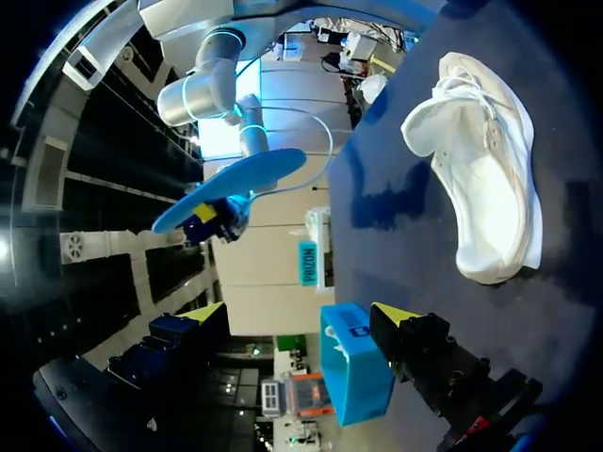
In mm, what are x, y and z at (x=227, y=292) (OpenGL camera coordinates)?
(-956, -815, -2424)

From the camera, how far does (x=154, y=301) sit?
4.528m

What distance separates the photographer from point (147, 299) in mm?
4273

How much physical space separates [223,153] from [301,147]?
2.894 feet

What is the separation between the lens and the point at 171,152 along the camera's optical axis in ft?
17.018

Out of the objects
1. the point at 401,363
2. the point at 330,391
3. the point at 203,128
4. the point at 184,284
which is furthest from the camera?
the point at 184,284

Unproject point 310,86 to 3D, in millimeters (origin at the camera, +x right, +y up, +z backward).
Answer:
(138, 1915, -2133)

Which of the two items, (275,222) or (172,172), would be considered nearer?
(275,222)

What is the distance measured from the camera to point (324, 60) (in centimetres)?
188.0

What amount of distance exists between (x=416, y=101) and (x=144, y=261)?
6269mm

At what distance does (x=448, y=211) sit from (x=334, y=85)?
2.737 metres

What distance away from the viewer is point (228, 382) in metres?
5.733

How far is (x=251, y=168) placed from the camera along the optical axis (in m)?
0.250

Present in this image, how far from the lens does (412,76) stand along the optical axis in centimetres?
26.8

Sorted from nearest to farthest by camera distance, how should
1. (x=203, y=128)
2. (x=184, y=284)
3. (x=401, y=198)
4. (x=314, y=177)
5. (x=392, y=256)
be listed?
1. (x=401, y=198)
2. (x=392, y=256)
3. (x=203, y=128)
4. (x=314, y=177)
5. (x=184, y=284)

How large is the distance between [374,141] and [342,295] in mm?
680

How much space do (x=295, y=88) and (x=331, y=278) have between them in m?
2.342

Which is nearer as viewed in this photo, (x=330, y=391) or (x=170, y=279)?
(x=330, y=391)

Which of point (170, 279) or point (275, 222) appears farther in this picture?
point (170, 279)

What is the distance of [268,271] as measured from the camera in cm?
243.7

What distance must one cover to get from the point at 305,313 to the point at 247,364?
20.224 ft

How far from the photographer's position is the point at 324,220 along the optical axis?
182.1cm

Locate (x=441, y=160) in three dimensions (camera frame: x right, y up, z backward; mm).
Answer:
(142, 71, -155)
